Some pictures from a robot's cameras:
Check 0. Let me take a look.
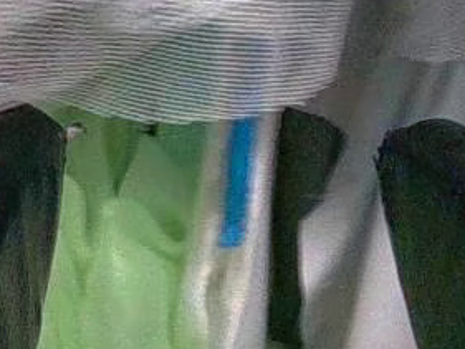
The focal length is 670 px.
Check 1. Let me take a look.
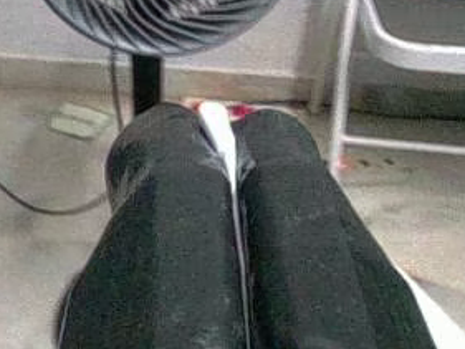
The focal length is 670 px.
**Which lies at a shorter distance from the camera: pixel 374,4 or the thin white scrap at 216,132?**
The thin white scrap at 216,132.

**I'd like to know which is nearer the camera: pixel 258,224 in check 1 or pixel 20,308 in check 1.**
Pixel 258,224 in check 1.

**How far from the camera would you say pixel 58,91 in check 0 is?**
Approximately 11.1 centimetres.

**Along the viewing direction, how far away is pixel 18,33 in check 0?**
Approximately 9.6 centimetres.

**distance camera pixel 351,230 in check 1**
Approximately 7.1 centimetres.

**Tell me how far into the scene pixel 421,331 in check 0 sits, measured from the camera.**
Approximately 9.7 centimetres.

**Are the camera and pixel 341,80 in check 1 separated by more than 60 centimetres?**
Yes.

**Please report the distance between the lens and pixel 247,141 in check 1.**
Approximately 9.0 centimetres.

